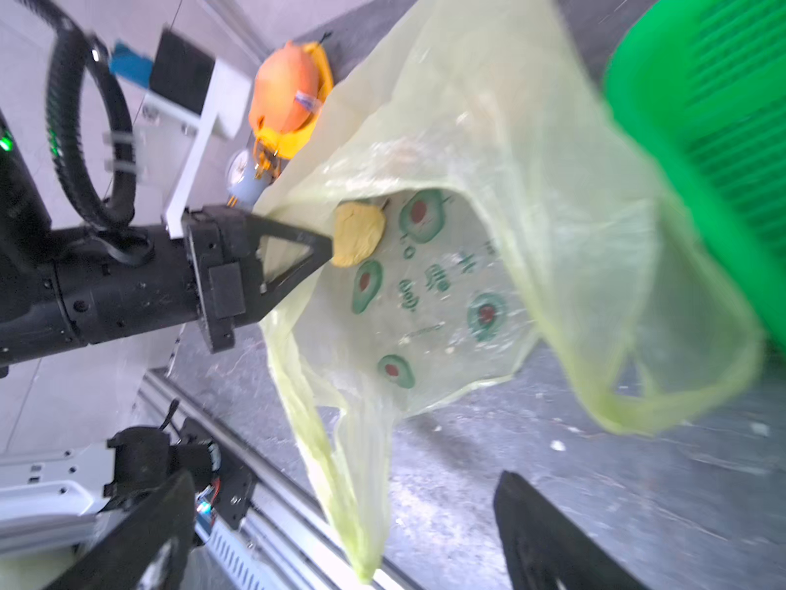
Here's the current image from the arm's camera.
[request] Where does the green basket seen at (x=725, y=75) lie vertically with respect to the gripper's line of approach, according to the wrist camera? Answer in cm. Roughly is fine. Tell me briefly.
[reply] 11 centimetres up.
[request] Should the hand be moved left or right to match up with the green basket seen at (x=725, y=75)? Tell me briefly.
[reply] The answer is right.
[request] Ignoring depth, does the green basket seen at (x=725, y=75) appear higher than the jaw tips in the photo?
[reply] Yes.
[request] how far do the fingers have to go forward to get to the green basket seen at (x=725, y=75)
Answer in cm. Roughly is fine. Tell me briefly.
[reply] 21 centimetres or so.
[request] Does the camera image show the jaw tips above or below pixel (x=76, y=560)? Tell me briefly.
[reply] In the camera image, the jaw tips are above pixel (x=76, y=560).
